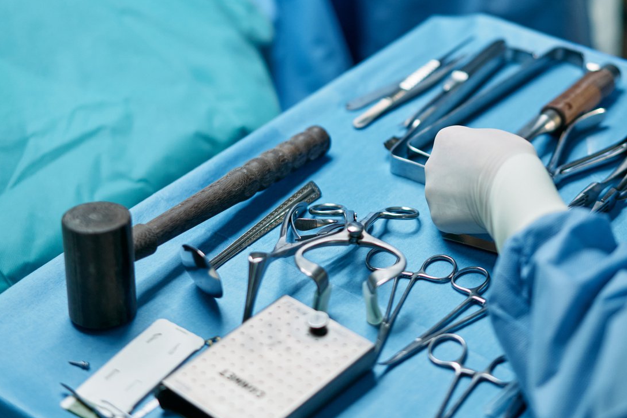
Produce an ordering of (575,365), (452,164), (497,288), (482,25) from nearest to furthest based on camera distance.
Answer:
(575,365) < (497,288) < (452,164) < (482,25)

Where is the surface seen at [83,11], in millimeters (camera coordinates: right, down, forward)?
(-353, -303, 1215)

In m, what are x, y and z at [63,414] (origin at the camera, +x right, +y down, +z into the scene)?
(-0.22, 0.18, 0.70)

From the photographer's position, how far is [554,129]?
1.06 m

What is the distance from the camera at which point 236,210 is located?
957 mm

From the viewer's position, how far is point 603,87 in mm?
1126

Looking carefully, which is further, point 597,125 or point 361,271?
point 597,125

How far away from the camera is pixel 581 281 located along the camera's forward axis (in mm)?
583

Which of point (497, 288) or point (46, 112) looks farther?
point (46, 112)

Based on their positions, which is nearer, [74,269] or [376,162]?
[74,269]

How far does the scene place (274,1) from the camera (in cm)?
148

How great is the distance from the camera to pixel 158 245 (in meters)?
0.84

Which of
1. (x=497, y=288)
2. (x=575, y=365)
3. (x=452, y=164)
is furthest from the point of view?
(x=452, y=164)

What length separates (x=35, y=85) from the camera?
3.63 feet

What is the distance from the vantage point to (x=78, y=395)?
0.70m

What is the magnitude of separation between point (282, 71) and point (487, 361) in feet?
3.03

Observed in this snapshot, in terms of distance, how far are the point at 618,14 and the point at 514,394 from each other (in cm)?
152

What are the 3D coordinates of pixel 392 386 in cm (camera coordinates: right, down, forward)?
(7, 16, 72)

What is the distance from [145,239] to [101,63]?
463 millimetres

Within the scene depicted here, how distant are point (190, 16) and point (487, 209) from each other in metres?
0.75

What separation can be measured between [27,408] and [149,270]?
0.68ft

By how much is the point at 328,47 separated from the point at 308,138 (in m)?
0.60

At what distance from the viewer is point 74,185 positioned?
1039mm
